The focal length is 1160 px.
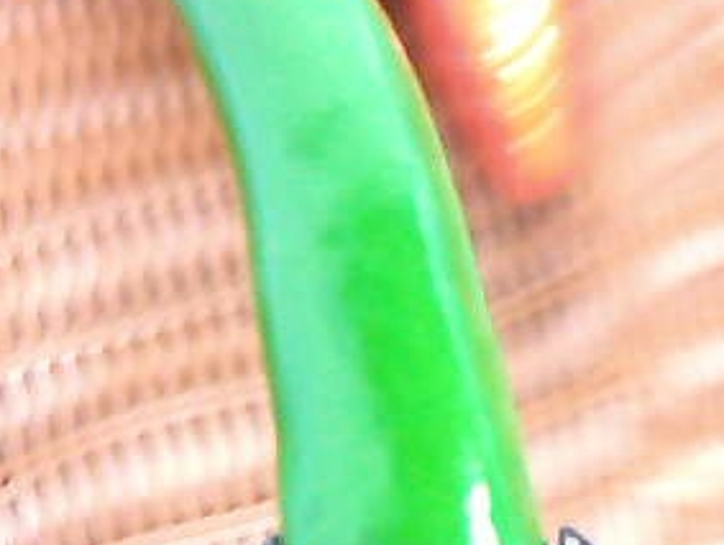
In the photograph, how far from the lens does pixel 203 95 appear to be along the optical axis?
24.3 cm

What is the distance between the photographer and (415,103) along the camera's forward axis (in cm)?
13.1

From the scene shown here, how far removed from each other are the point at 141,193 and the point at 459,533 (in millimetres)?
143

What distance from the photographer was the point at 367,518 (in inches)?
4.38

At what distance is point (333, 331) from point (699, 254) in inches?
4.61

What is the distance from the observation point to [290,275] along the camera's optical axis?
4.78 inches

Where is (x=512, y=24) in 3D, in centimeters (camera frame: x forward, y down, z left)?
(22.0, -4.7, -2.8)

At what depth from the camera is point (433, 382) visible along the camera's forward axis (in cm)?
11.5

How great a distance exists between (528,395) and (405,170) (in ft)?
0.388

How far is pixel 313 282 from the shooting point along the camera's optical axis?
0.392ft

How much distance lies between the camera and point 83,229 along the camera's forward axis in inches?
9.28

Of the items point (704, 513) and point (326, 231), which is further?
point (704, 513)

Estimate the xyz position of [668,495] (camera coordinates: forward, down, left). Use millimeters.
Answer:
(228, 45, -61)

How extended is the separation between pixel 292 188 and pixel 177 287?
0.115m

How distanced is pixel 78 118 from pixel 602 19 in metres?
0.106

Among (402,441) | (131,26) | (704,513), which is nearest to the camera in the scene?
(402,441)

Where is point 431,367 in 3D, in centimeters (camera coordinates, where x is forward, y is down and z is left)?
(11.5, 0.9, -0.7)

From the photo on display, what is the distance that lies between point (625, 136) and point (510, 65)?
0.027 metres

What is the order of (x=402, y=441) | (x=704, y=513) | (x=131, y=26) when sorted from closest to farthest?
(x=402, y=441) → (x=704, y=513) → (x=131, y=26)

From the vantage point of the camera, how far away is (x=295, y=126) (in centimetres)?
12.5

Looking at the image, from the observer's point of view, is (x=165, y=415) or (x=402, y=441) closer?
(x=402, y=441)

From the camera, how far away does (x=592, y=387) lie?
0.764ft

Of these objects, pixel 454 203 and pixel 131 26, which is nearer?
pixel 454 203
